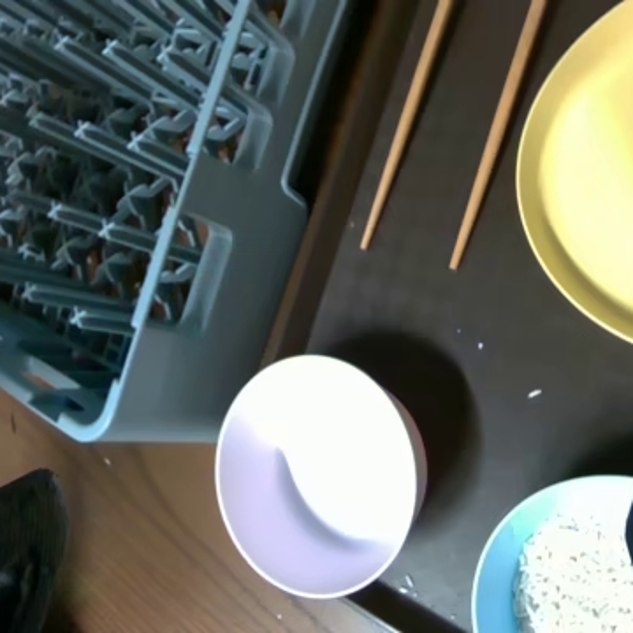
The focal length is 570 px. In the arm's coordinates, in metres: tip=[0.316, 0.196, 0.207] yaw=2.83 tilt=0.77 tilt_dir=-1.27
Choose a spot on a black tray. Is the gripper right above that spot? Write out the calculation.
Black tray: at (472, 336)
Where the gripper would land: (553, 453)
Error right in the picture ~ -0.037 m
Error up in the picture ~ 0.060 m
Picture right, in the arm's axes = (cos(yaw), sin(yaw)) = (cos(2.83), sin(2.83)) = (-0.952, 0.307)
Picture up, in the arm's axes = (-sin(yaw), cos(yaw)) = (-0.307, -0.952)
Move = error right * picture right + error up * picture up = -0.037 * (-0.952, 0.307) + 0.060 * (-0.307, -0.952) = (0.017, -0.068) m
Target = tip + move = (0.316, 0.196) + (0.017, -0.068) = (0.333, 0.128) m
Length of the move = sqrt(0.017**2 + (-0.068)**2) = 0.070 m
Lined up (within 0.02 m)? 0.070 >= 0.02, so no
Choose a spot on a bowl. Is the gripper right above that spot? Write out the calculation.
Bowl: at (319, 451)
Where the gripper would land: (553, 453)
Error right in the picture ~ -0.129 m
Error up in the picture ~ -0.003 m
Picture right, in the arm's axes = (cos(yaw), sin(yaw)) = (cos(2.83), sin(2.83)) = (-0.952, 0.307)
Picture up, in the arm's axes = (-sin(yaw), cos(yaw)) = (-0.307, -0.952)
Move = error right * picture right + error up * picture up = -0.129 * (-0.952, 0.307) + (-0.003) * (-0.307, -0.952) = (0.124, -0.037) m
Target = tip + move = (0.316, 0.196) + (0.124, -0.037) = (0.440, 0.159) m
Length of the move = sqrt(0.124**2 + (-0.037)**2) = 0.129 m
Lined up (within 0.02 m)? 0.129 >= 0.02, so no
